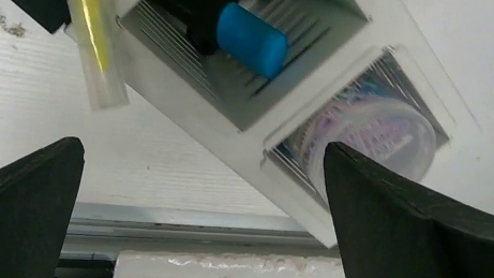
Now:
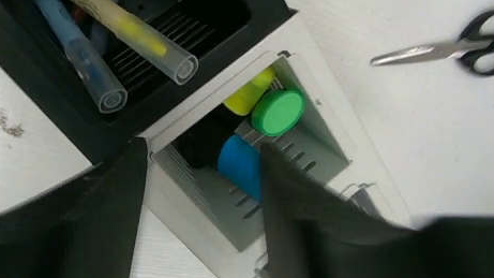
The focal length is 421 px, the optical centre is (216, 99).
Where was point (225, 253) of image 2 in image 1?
[226, 134]
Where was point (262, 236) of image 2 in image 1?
[268, 113]
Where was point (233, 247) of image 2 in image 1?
[234, 127]
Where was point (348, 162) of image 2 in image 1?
[367, 20]
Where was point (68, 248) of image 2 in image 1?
on the gripper
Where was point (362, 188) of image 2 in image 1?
[388, 52]
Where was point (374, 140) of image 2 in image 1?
[422, 17]
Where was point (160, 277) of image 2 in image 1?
[191, 175]
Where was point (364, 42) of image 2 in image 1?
out of view
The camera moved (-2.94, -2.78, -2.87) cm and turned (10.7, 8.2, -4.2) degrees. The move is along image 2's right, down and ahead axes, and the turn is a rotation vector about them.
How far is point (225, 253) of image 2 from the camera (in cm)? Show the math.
Match in image 1: (226, 134)
Lens distortion: small
Without the rotation = (226, 134) rotated by (-10.7, -8.2, 4.2) degrees = (159, 214)
Shift in x = 159 - 225 = -66 px
Pixels from centre = 159 - 216 = -57 px
Depth = (focal length * move right - pixels from centre * move ahead) / shift = (421 * (-2.94) - (-57) * (-2.87)) / (-66) = (-1237.74 - 163.59) / (-66) = -1401.33 / (-66) = 21.2 cm
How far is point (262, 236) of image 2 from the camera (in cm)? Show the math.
Match in image 1: (268, 113)
Lens distortion: small
Without the rotation = (268, 113) rotated by (-10.7, -8.2, 4.2) degrees = (204, 194)
Shift in x = 204 - 262 = -58 px
Pixels from centre = 204 - 216 = -12 px
Depth = (focal length * move right - pixels from centre * move ahead) / shift = (421 * (-2.94) - (-12) * (-2.87)) / (-58) = (-1237.74 - 34.44) / (-58) = -1272.18 / (-58) = 21.9 cm
